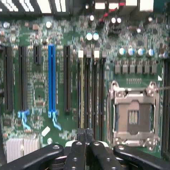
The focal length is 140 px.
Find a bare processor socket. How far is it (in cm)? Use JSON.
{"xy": [134, 117], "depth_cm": 20.0}
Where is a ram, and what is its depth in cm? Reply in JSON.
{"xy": [82, 92], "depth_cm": 19.7}
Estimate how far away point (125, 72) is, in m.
0.195
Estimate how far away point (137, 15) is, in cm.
18.0
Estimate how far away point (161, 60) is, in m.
0.200
